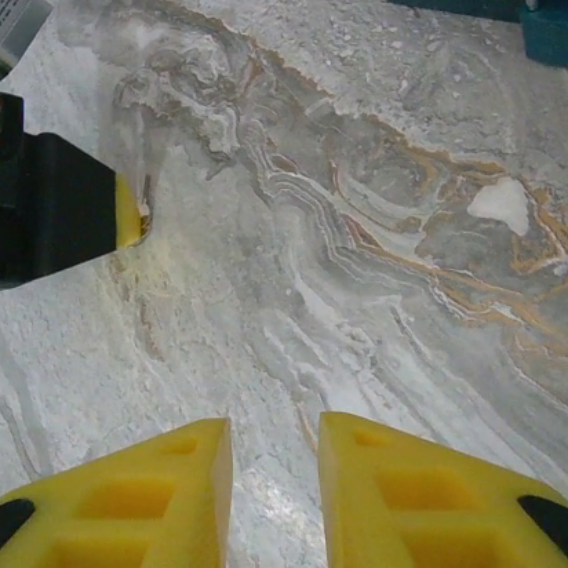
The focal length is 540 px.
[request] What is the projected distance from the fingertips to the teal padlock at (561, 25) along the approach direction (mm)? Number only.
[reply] 110
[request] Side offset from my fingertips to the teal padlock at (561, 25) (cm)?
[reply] 9.1 to the right
